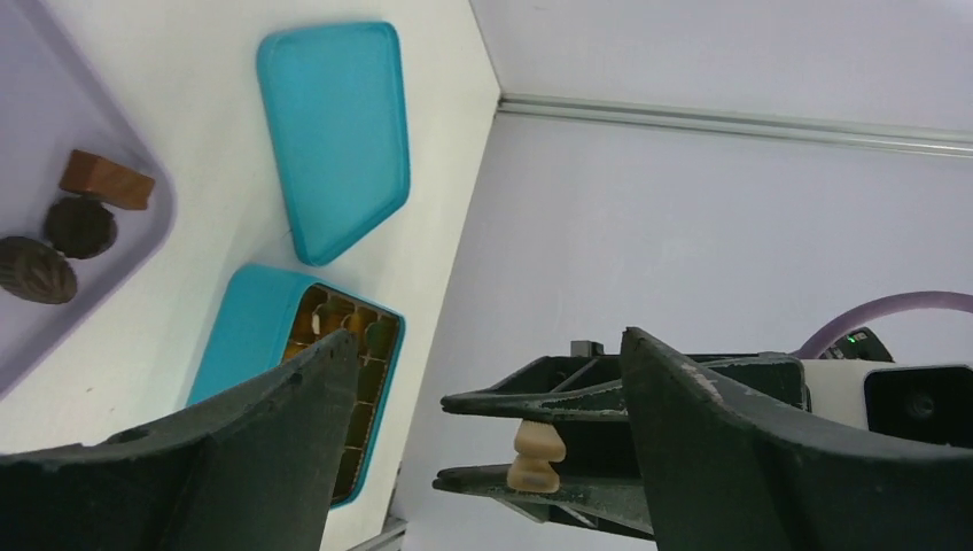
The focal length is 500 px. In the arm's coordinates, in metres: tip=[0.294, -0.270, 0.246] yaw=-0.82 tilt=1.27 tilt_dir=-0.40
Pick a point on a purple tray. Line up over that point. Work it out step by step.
Purple tray: at (62, 117)
Spot straight below the gripper: left of the picture
Offset right in the picture: about 0.049 m
Offset up in the picture: about 0.045 m
Picture right, in the arm's axes = (cos(yaw), sin(yaw)) = (cos(-0.82), sin(-0.82)) = (0.682, -0.731)
Picture up, in the arm's axes = (-sin(yaw), cos(yaw)) = (0.731, 0.682)
Move = offset right * picture right + offset up * picture up = 0.049 * (0.682, -0.731) + 0.045 * (0.731, 0.682) = (0.066, -0.005) m
Goal = tip + move = (0.294, -0.270) + (0.066, -0.005) = (0.360, -0.275) m
Length of the move = sqrt(0.066^2 + (-0.005)^2) = 0.066 m
Already lined up (within 0.02 m)? 0.066 >= 0.02, so no
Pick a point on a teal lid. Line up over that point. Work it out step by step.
Teal lid: at (329, 68)
Spot straight below the gripper: left of the picture
Offset right in the picture: about 0.262 m
Offset up in the picture: about 0.049 m
Picture right, in the arm's axes = (cos(yaw), sin(yaw)) = (cos(-0.82), sin(-0.82)) = (0.682, -0.731)
Picture up, in the arm's axes = (-sin(yaw), cos(yaw)) = (0.731, 0.682)
Move = offset right * picture right + offset up * picture up = 0.262 * (0.682, -0.731) + 0.049 * (0.731, 0.682) = (0.215, -0.158) m
Goal = tip + move = (0.294, -0.270) + (0.215, -0.158) = (0.509, -0.428) m
Length of the move = sqrt(0.215^2 + (-0.158)^2) = 0.267 m
Already lined up (within 0.02 m)? 0.267 >= 0.02, so no
